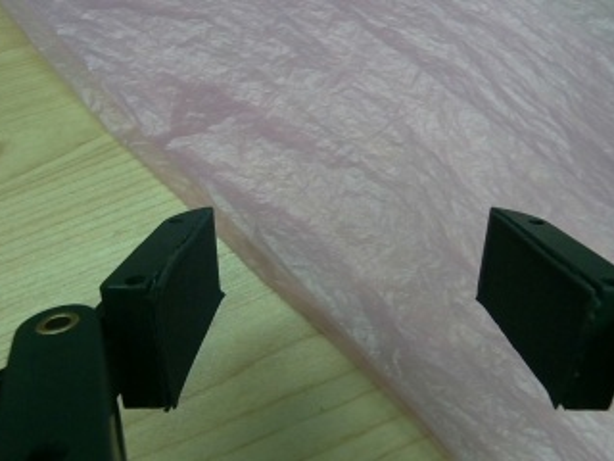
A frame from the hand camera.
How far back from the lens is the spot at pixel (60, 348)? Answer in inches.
2.4 inches
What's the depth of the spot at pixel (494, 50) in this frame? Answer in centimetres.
18.7 centimetres
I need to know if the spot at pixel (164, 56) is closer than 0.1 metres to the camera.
Nope
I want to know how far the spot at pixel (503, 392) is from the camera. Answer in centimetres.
12.0 centimetres
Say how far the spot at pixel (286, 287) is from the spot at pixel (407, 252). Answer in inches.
1.7 inches
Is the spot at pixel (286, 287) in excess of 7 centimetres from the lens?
Yep
